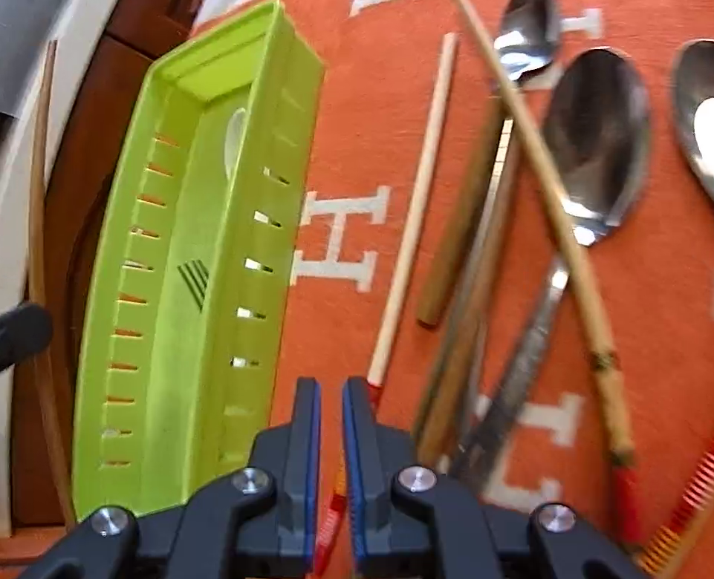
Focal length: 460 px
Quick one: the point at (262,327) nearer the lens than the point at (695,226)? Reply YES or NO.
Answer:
NO
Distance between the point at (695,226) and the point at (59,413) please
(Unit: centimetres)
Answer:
45.7
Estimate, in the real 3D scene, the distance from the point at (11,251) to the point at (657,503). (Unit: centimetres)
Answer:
41.6
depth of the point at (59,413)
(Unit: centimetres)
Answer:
33.8
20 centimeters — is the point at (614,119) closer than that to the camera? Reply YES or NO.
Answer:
YES
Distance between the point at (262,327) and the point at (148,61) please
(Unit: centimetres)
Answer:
36.0
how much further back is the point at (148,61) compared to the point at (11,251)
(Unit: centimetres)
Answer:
10.7
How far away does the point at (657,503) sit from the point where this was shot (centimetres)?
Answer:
10.8
